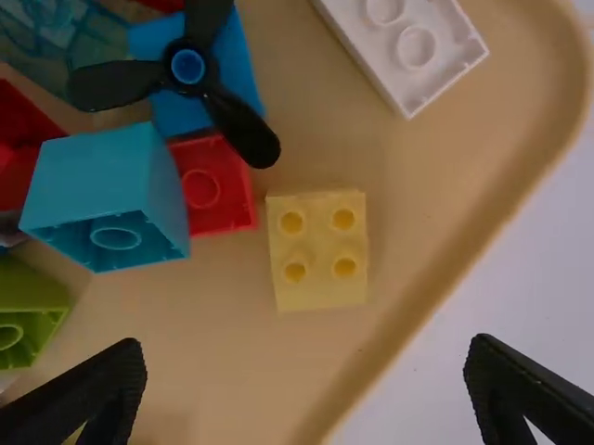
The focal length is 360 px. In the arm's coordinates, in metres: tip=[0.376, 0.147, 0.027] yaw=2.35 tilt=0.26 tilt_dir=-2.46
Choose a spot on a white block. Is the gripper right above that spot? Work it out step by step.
White block: at (408, 47)
Going straight down, the gripper lands at: (304, 304)
Error right in the picture ≈ 0.034 m
Error up in the picture ≈ 0.086 m
Picture right, in the arm's axes = (cos(yaw), sin(yaw)) = (cos(2.35), sin(2.35)) = (-0.703, 0.711)
Picture up, in the arm's axes = (-sin(yaw), cos(yaw)) = (-0.711, -0.703)
Move = error right × picture right + error up × picture up = 0.034 × (-0.703, 0.711) + 0.086 × (-0.711, -0.703) = (-0.085, -0.036) m
Target = tip + move = (0.376, 0.147) + (-0.085, -0.036) = (0.291, 0.111) m
Length of the move = √((-0.085)² + (-0.036)²) = 0.092 m
Lined up (within 0.02 m)? 0.092 ≥ 0.02, so no
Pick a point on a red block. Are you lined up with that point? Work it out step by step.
Red block: at (211, 183)
Going straight down, the gripper lands at: (304, 304)
Error right in the picture ≈ -0.031 m
Error up in the picture ≈ 0.043 m
Picture right, in the arm's axes = (cos(yaw), sin(yaw)) = (cos(2.35), sin(2.35)) = (-0.703, 0.711)
Picture up, in the arm's axes = (-sin(yaw), cos(yaw)) = (-0.711, -0.703)
Move = error right × picture right + error up × picture up = -0.031 × (-0.703, 0.711) + 0.043 × (-0.711, -0.703) = (-0.009, -0.052) m
Target = tip + move = (0.376, 0.147) + (-0.009, -0.052) = (0.367, 0.095) m
Length of the move = √((-0.009)² + (-0.052)²) = 0.053 m
Lined up (within 0.02 m)? 0.053 ≥ 0.02, so no
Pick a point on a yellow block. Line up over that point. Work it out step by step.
Yellow block: at (319, 250)
Going straight down, the gripper lands at: (304, 304)
Error right in the picture ≈ 0.006 m
Error up in the picture ≈ 0.021 m
Picture right, in the arm's axes = (cos(yaw), sin(yaw)) = (cos(2.35), sin(2.35)) = (-0.703, 0.711)
Picture up, in the arm's axes = (-sin(yaw), cos(yaw)) = (-0.711, -0.703)
Move = error right × picture right + error up × picture up = 0.006 × (-0.703, 0.711) + 0.021 × (-0.711, -0.703) = (-0.019, -0.010) m
Target = tip + move = (0.376, 0.147) + (-0.019, -0.010) = (0.357, 0.137) m
Length of the move = √((-0.019)² + (-0.010)²) = 0.021 m
Lined up before moving (within 0.02 m)? 0.021 ≥ 0.02, so no
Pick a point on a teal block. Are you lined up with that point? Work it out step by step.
Teal block: at (107, 194)
Going straight down, the gripper lands at: (304, 304)
Error right in the picture ≈ -0.052 m
Error up in the picture ≈ 0.043 m
Picture right, in the arm's axes = (cos(yaw), sin(yaw)) = (cos(2.35), sin(2.35)) = (-0.703, 0.711)
Picture up, in the arm's axes = (-sin(yaw), cos(yaw)) = (-0.711, -0.703)
Move = error right × picture right + error up × picture up = -0.052 × (-0.703, 0.711) + 0.043 × (-0.711, -0.703) = (0.006, -0.067) m
Target = tip + move = (0.376, 0.147) + (0.006, -0.067) = (0.382, 0.080) m
Length of the move = √(0.006² + (-0.067)²) = 0.067 m
Lined up (within 0.02 m)? 0.067 ≥ 0.02, so no
